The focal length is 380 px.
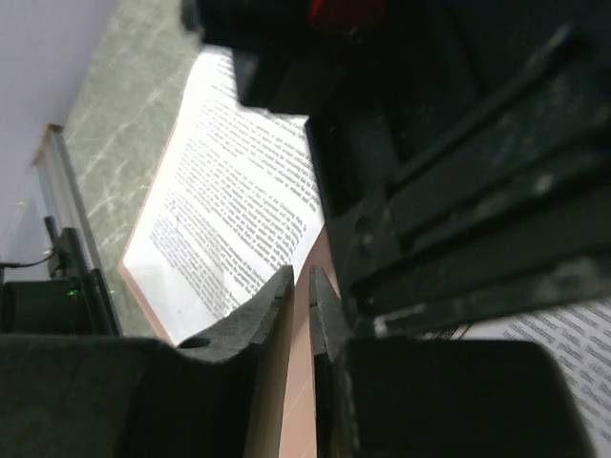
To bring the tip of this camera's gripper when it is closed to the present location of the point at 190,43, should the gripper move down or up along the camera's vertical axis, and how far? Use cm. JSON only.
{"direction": "up", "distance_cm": 17.9}

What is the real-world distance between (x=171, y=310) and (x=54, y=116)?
41.8cm

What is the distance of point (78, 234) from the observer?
435mm

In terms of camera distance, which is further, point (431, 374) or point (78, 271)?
point (78, 271)

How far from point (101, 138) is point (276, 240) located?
1.030 feet

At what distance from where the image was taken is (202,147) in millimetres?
296

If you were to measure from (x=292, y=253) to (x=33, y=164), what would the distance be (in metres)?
0.555

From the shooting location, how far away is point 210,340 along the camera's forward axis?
0.252 ft

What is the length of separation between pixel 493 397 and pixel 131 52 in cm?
47.4

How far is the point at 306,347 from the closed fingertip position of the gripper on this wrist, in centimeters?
7.9

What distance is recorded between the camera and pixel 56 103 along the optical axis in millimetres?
525

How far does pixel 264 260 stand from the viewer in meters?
0.239

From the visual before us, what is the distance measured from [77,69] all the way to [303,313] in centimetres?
50.4

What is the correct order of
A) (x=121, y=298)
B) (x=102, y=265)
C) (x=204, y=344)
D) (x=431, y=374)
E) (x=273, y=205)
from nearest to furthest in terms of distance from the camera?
1. (x=431, y=374)
2. (x=204, y=344)
3. (x=273, y=205)
4. (x=121, y=298)
5. (x=102, y=265)

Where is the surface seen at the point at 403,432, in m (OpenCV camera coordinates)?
(0.008, 0.018, 0.033)

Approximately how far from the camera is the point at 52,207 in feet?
1.650

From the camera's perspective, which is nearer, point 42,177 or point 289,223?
point 289,223

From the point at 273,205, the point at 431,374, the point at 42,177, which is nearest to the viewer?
the point at 431,374

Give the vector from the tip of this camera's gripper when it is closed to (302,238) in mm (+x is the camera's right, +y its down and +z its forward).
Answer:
(-1, -12, 70)

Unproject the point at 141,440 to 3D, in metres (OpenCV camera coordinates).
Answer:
(-0.019, 0.023, 0.041)

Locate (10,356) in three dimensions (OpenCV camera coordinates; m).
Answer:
(-0.027, 0.011, 0.033)

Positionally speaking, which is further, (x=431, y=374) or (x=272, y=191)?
(x=272, y=191)

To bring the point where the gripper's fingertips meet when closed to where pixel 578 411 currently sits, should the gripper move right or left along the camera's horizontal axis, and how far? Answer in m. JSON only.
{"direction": "right", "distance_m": 0.027}

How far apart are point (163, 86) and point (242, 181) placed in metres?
0.162

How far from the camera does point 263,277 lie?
0.411ft

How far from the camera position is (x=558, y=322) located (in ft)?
0.456

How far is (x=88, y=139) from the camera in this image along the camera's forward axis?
1.500 ft
